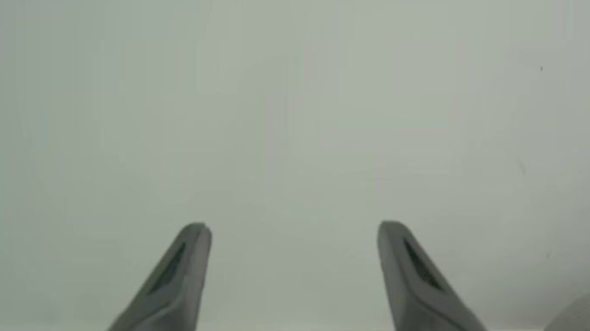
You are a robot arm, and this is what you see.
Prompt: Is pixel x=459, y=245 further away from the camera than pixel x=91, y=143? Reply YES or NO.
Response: YES

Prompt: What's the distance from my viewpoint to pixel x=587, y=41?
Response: 67.8 cm

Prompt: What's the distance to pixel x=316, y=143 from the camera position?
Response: 66.2 cm

